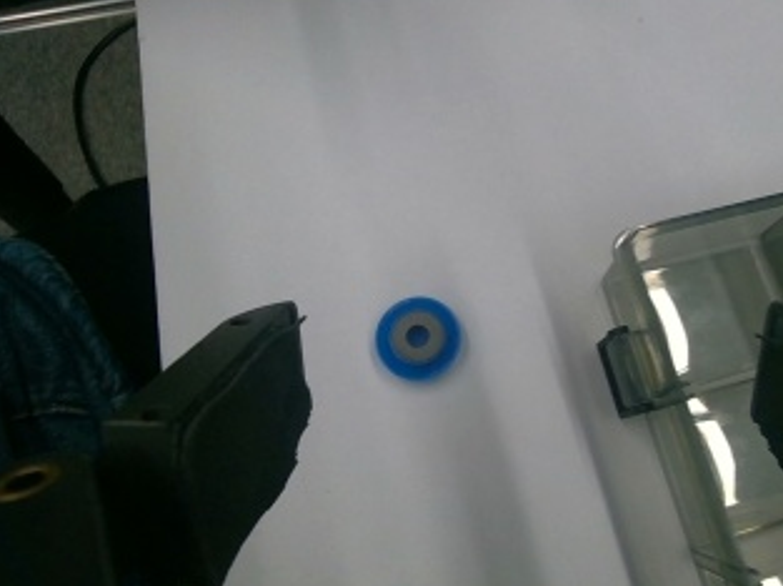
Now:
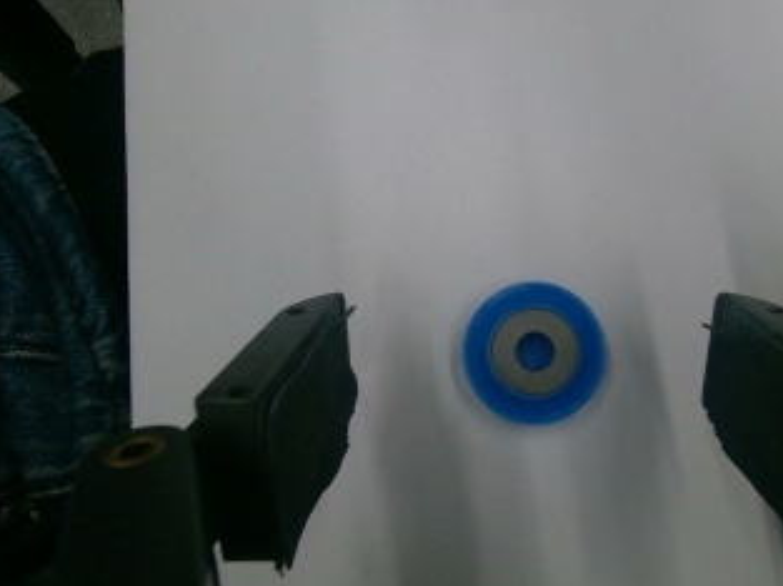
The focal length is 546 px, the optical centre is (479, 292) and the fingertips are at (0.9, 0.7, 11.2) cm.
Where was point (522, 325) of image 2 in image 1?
[409, 322]
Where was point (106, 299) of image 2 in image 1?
[117, 368]
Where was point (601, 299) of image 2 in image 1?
[459, 304]
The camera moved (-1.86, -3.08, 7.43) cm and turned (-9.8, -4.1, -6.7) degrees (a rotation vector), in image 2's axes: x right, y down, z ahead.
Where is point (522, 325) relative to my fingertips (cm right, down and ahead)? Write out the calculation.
In image 1: (409, 322)
Lens distortion: small
Corrected for the turn = (409, 322) rotated by (9.8, 4.1, 6.7) degrees = (451, 222)
Parallax in y = 222 - 325 = -103 px
Pixels from centre = 222 - 292 = -70 px
Depth = (focal length * move down - pixels from centre * move ahead) / parallax = (546 * (-3.08) - (-70) * 7.43) / (-103) = (-1681.68 - (-520.1)) / (-103) = -1161.58 / (-103) = 11.3 cm
Right of the camera = (x - centre x) * depth / focal length = (522 - 479) * 11.3 / 546 = 0.9 cm
Down from the camera = (y - centre y) * depth / focal length = (325 - 292) * 11.3 / 546 = 0.7 cm
From the fingertips = (right, down, depth) - fingertips = (0.9, 0.7, 11.3) - (0.9, 0.7, 11.2) = (0.0, 0.0, 0.1) cm
Between the fingers? yes
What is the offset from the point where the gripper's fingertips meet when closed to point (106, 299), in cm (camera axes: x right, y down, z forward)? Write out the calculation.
In image 1: (117, 368)
Lens distortion: small
Corrected for the turn = (117, 368) rotated by (9.8, 4.1, 6.7) degrees = (171, 235)
Parallax in x = 171 - 106 = 65 px
Pixels from centre = 171 - 479 = -308 px
Depth = (focal length * move right - pixels from centre * move ahead) / parallax = (546 * (-1.86) - (-308) * 7.43) / 65 = (-1015.56 - (-2288.44)) / 65 = 1272.88 / 65 = 19.6 cm
Right of the camera: about -13.6 cm
Down from the camera: about 0.2 cm
From the fingertips = (right, down, depth) - fingertips = (-13.6, 0.2, 19.6) - (0.9, 0.7, 11.2) = (-14.5, -0.5, 8.4) cm
Between the fingers? no
